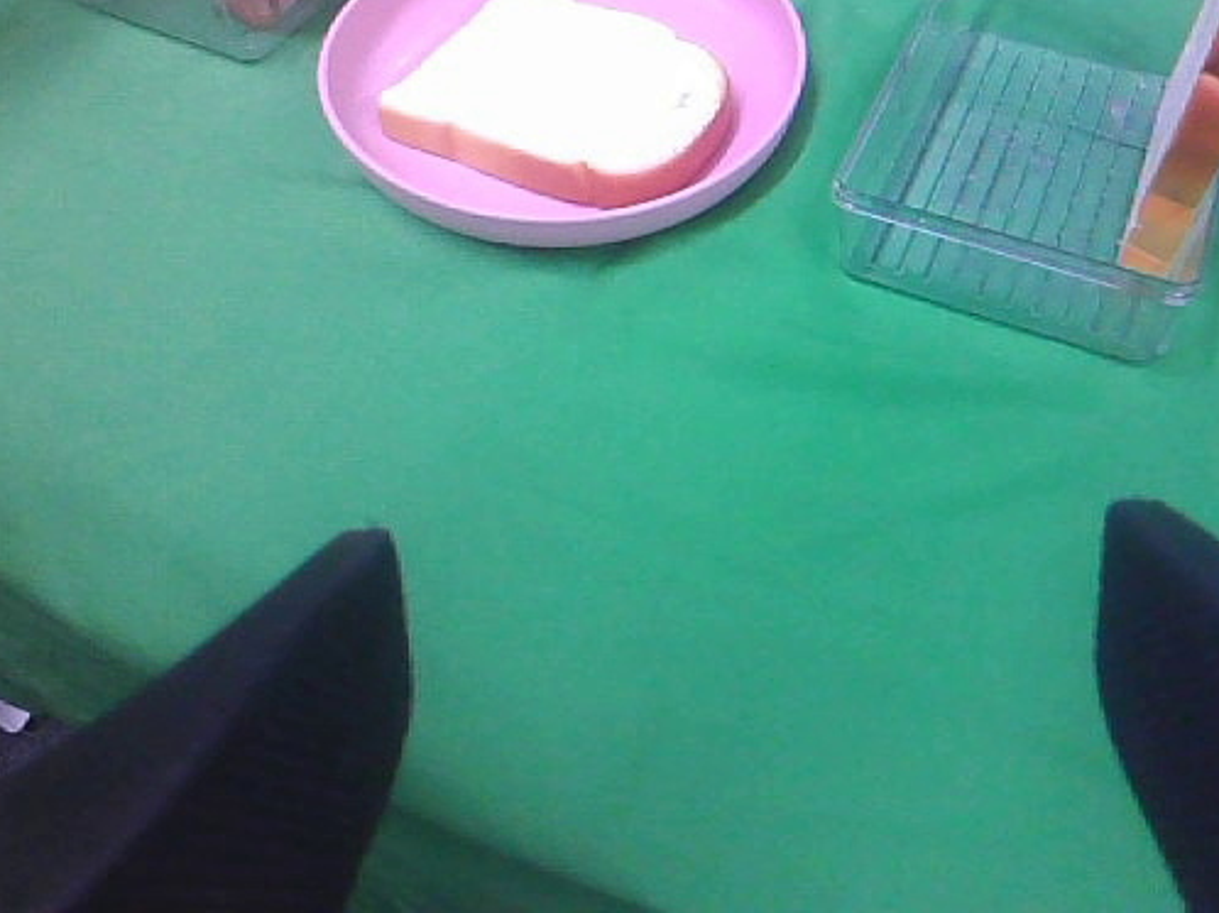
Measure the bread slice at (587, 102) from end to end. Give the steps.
Real size ≈ 13.0 cm
Opposite edges: (433, 49), (718, 148)
Size in the image = √((718 − 433)² + (148 − 49)²) = 302 px
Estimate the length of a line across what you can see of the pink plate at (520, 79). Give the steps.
Real size ≈ 20.2 cm
Opposite edges: (319, 79), (804, 79)
Size in the image = 804 − 319 = 485 px
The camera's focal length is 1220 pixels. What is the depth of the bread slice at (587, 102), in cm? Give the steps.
Depth = focal length × real size / size in the image = 1220 × 13.0 / 302 = 52.5 cm
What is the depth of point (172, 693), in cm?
8.7
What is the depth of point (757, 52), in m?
0.55
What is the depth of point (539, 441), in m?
0.43
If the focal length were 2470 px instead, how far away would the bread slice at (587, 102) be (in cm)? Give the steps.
Depth = focal length × real size / size in the image = 2470 × 13.0 / 302 = 106.3 cm
